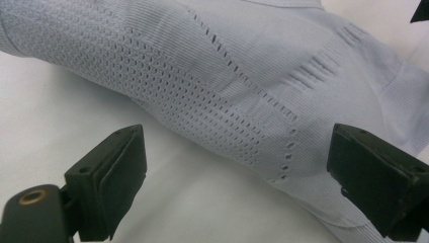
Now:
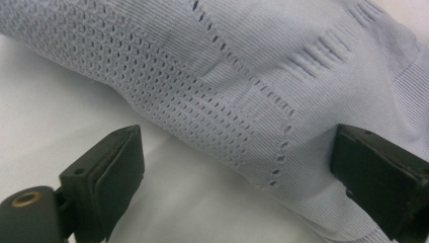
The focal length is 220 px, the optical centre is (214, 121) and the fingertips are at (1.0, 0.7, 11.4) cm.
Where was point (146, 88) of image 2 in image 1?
[174, 103]
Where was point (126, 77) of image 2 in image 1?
[159, 95]
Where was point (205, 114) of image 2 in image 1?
[223, 123]
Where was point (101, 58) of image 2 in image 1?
[140, 81]
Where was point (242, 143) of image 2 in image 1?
[255, 145]
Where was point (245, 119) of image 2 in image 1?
[256, 126]
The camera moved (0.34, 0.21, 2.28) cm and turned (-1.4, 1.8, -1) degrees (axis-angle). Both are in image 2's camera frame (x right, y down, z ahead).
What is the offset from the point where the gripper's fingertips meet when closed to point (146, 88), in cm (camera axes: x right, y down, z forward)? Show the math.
In image 1: (174, 103)
Lens distortion: small
Without the rotation = (174, 103) rotated by (1.4, -1.8, 1) degrees = (167, 97)
Parallax in x = 167 − 146 = 21 px
Pixels from centre = 167 − 214 = -47 px
Depth = (focal length × move right − pixels from centre × move ahead) / parallax = (220 × 0.34 − (-47) × 2.28) / 21 = (74.8 − (-107.16)) / 21 = 181.96 / 21 = 8.7 cm
Right of the camera = (x − centre x) × depth / focal length = (146 − 214) × 8.7 / 220 = -2.7 cm
Down from the camera = (y − centre y) × depth / focal length = (88 − 121) × 8.7 / 220 = -1.3 cm
From the fingertips = (right, down, depth) − fingertips = (-2.7, -1.3, 8.7) − (1.0, 0.7, 11.4) = (-3.7, -2.0, -2.7) cm
Is that point where the fingertips would close? no
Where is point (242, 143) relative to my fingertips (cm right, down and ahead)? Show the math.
In image 1: (255, 145)
Lens distortion: small
Without the rotation = (255, 145) rotated by (1.4, -1.8, 1) degrees = (247, 140)
Parallax in x = 247 − 242 = 5 px, too small to triangulate
Estimated depth ≈ 8.6 cm
Right of the camera = (x − centre x) × depth / focal length = (242 − 214) × 8.6 / 220 = 1.1 cm
Down from the camera = (y − centre y) × depth / focal length = (143 − 121) × 8.6 / 220 = 0.9 cm
From the fingertips = (right, down, depth) − fingertips = (1.1, 0.9, 8.6) − (1.0, 0.7, 11.4) = (0.1, 0.2, -2.8) cm
Is that point where the fingertips would close? maybe
